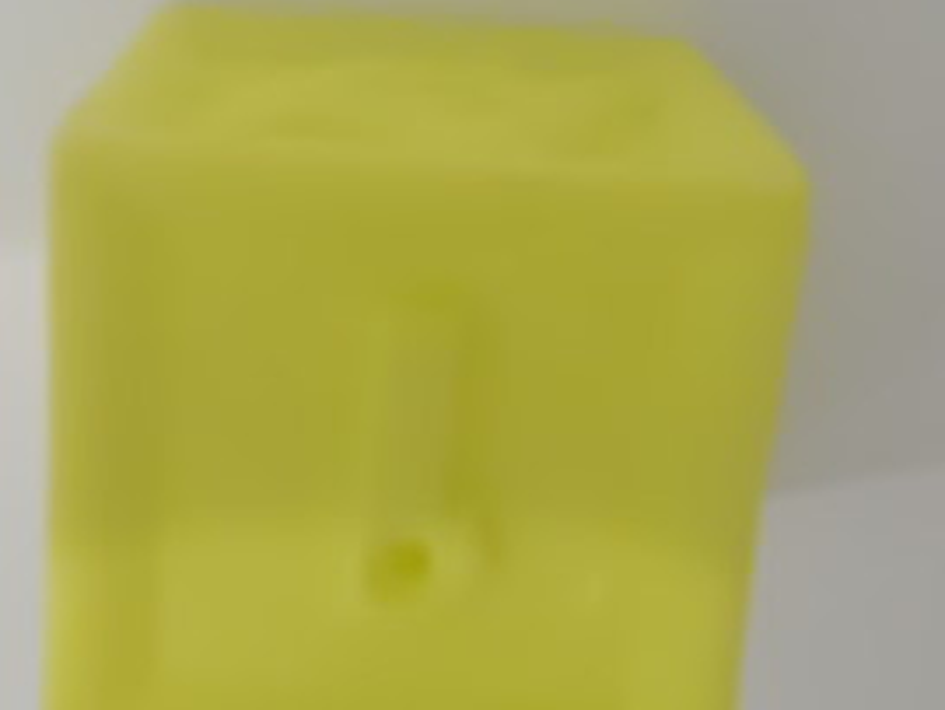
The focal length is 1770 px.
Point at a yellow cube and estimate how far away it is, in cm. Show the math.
Pixel: (421, 299)
Endpoints: (53, 391), (769, 440)
Apparent size = sqrt((769 - 53)^2 + (440 - 391)^2) = 718 px
Physical size ≈ 5.6 cm
Distance = focal length * physical size / apparent size = 1770 * 5.6 / 718 = 13.8 cm
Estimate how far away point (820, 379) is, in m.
0.189
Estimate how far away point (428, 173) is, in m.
0.133
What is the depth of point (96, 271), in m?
0.132
